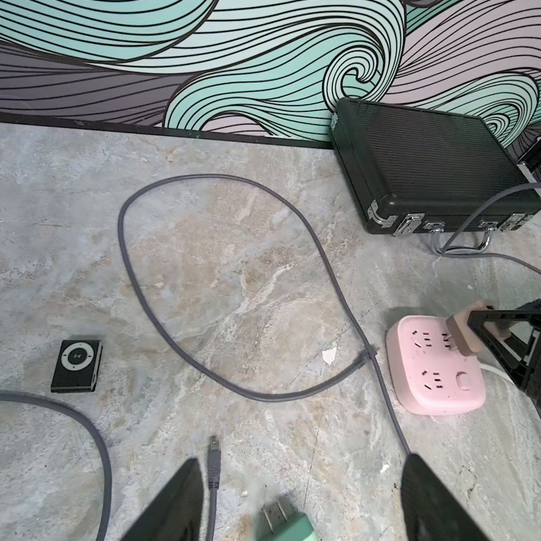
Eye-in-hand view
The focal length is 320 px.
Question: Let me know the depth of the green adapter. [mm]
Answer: Close to 236 mm.

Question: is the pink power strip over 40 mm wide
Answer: Yes.

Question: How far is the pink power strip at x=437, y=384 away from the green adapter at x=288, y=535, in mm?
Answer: Straight line: 192 mm.

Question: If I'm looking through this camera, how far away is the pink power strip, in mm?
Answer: It's roughly 326 mm from the lens.

